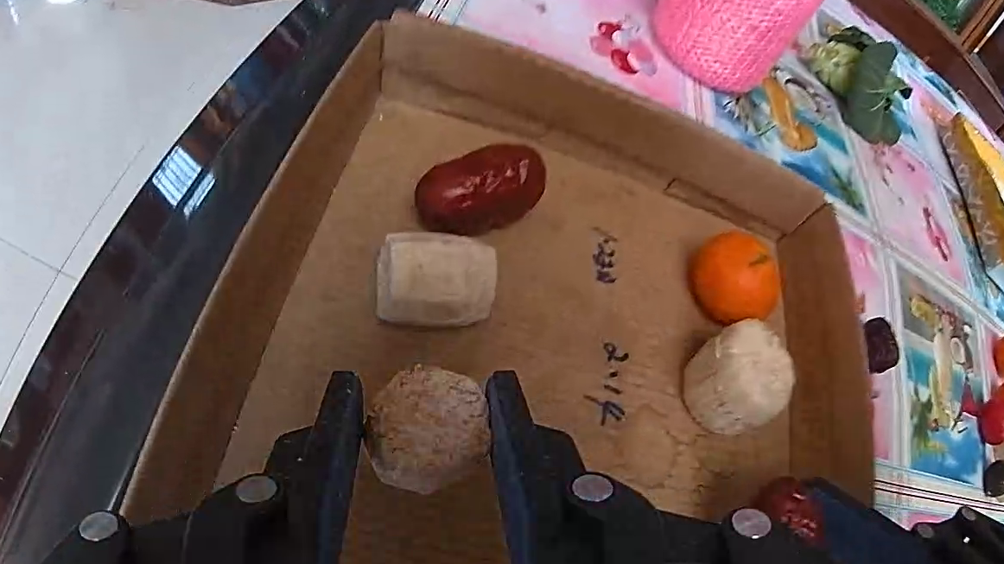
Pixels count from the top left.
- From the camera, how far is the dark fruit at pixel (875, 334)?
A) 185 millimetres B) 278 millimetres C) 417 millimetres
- A
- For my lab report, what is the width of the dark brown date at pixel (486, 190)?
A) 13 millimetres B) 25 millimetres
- B
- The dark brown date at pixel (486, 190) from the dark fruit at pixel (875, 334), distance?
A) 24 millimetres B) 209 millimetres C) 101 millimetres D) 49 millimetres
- B
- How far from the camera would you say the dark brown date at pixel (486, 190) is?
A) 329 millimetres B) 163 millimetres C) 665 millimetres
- B
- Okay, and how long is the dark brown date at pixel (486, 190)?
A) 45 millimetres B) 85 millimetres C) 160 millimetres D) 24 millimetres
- A
